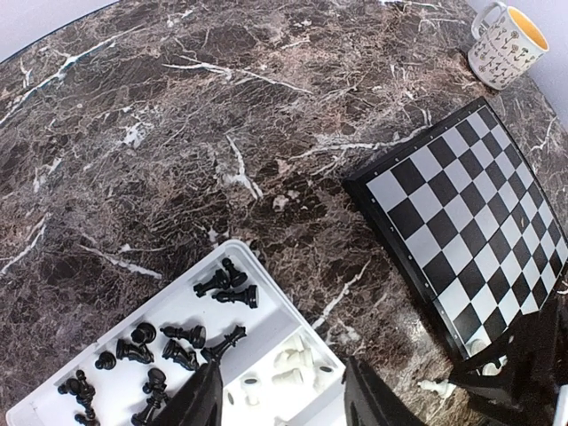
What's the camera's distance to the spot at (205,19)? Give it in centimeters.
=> Its depth is about 32.8 centimeters.
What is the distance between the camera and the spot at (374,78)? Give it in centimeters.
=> Depth: 33.7 centimeters.
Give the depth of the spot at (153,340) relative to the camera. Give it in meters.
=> About 0.223 meters.
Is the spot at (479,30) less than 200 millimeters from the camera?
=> no
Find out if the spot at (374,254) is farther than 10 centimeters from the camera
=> yes
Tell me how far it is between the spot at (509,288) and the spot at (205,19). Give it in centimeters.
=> Straight line: 49.0 centimeters.
